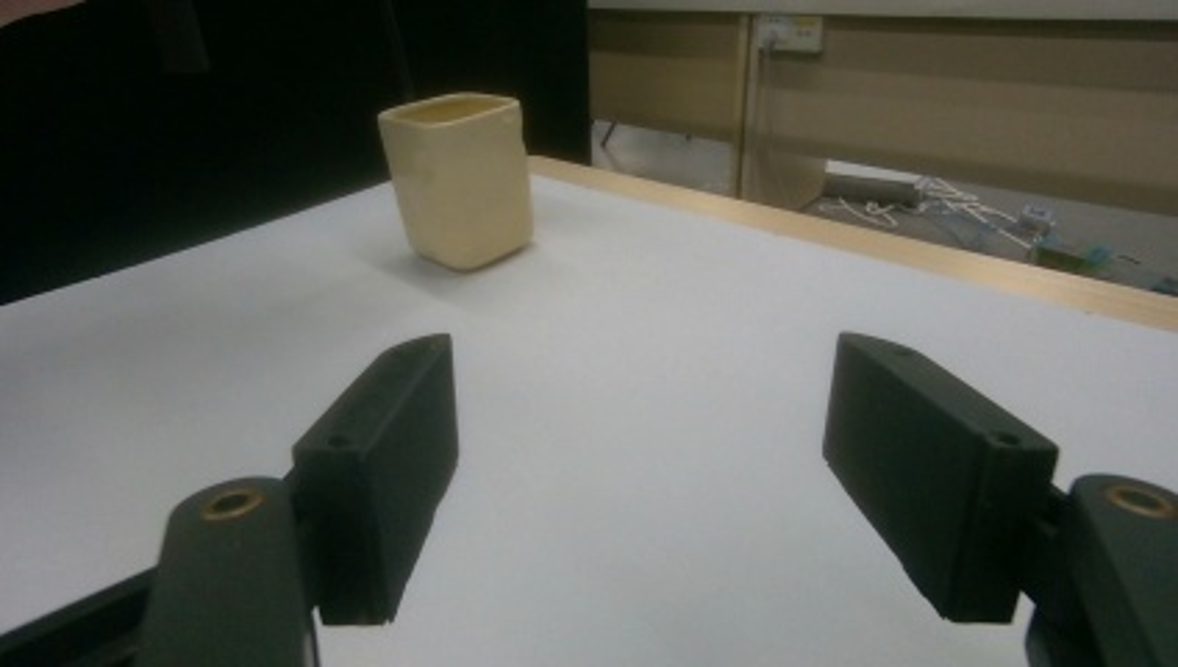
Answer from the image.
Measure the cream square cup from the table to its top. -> Its top is 10.5 centimetres up.
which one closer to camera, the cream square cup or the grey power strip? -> The nearer one is the cream square cup.
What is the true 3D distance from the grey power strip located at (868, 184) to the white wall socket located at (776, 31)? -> My estimate is 82.7 centimetres.
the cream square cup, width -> I'd say 9.2 centimetres.
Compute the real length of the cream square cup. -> I'd guess 13.6 centimetres.
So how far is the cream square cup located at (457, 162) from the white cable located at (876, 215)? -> About 192.0 centimetres, straight-line.
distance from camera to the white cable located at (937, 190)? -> That's 202.4 centimetres.
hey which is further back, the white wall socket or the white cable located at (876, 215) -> The white cable is the farther one.
